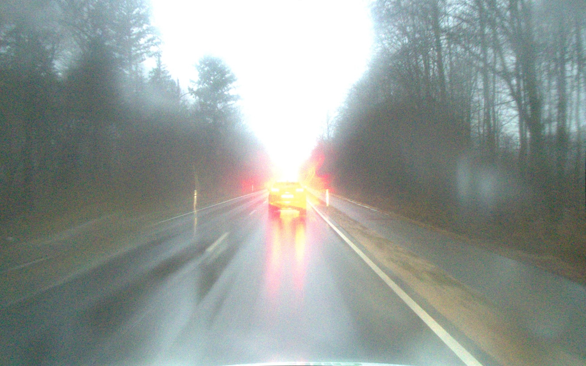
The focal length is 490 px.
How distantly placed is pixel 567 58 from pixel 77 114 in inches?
825

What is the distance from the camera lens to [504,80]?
73.4 feet

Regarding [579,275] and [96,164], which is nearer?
[579,275]

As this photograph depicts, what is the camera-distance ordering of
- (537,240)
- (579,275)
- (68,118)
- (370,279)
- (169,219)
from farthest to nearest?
(68,118) → (169,219) → (537,240) → (579,275) → (370,279)

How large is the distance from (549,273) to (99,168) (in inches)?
1085

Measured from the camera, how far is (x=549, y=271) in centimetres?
963

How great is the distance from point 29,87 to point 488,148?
26338mm

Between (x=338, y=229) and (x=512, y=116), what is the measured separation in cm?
1057

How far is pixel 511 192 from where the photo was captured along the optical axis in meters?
19.9

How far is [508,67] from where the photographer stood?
2218 cm

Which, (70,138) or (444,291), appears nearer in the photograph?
(444,291)

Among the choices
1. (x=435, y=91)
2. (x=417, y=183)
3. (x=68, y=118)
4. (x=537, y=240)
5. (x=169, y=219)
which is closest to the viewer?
(x=537, y=240)

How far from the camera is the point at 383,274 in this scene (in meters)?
8.38

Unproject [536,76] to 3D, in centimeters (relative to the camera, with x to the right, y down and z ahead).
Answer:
(1023, -424, 2116)

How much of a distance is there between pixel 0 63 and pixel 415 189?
25.3m

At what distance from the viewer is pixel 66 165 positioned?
3147 centimetres

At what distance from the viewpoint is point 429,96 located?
34301 millimetres

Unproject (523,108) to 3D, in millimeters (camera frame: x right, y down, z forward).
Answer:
(10006, -3012, 21812)

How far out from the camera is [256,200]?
21.4 metres

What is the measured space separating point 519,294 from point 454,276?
1367 millimetres

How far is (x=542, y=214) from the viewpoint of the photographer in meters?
17.5

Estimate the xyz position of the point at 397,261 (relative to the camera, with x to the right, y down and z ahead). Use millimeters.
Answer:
(1948, 1521, 9628)

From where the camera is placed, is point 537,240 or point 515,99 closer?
point 537,240
